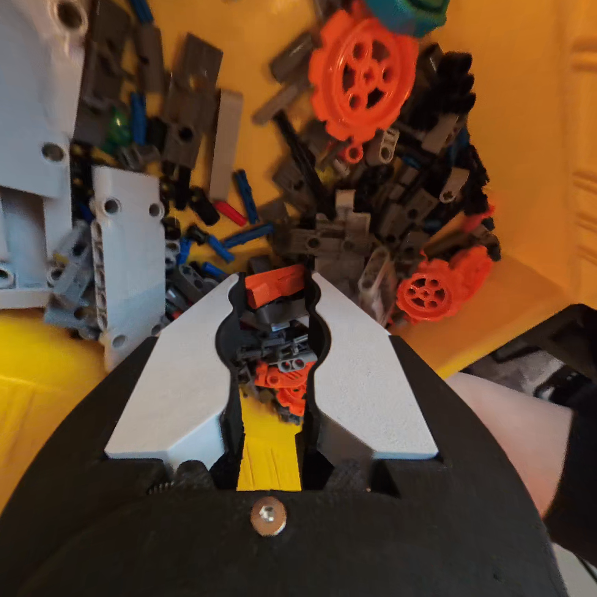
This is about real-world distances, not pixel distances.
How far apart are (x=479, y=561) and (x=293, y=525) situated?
28 millimetres

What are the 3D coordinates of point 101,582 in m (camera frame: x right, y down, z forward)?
(-0.028, 0.040, 0.041)

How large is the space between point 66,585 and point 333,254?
0.131m

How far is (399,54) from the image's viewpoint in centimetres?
10.7

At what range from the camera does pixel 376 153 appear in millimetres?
127

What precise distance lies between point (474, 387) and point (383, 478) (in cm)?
25.6

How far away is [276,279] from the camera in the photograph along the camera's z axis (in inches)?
5.52

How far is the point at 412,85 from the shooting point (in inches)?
4.51

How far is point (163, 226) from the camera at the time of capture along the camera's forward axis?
0.374 ft

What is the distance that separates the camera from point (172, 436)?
6.4 centimetres

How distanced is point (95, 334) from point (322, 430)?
99 millimetres

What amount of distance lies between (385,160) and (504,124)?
46 millimetres

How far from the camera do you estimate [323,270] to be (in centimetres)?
14.9

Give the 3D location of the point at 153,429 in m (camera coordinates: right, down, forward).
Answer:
(-0.033, 0.029, 0.066)

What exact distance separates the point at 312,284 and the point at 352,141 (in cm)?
5.8

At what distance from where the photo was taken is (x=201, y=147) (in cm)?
11.5

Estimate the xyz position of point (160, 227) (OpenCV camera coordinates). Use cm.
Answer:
(-5.2, -2.7, 11.1)

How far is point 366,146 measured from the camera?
0.433 feet
